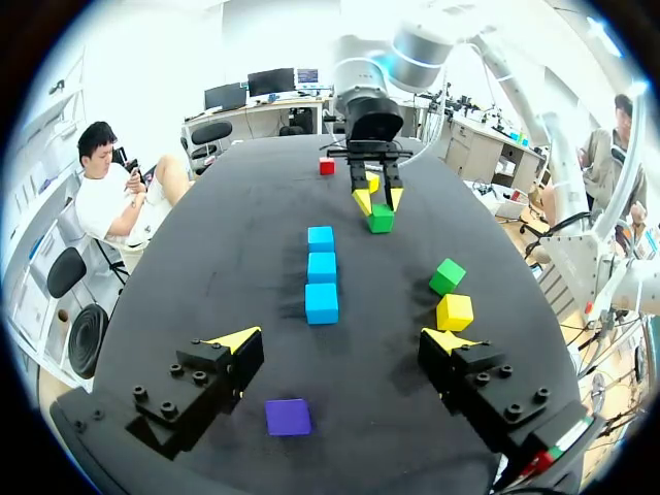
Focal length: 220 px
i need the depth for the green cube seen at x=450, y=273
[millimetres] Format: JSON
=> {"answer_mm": 228}
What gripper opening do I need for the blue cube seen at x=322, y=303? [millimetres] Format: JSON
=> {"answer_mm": 30}
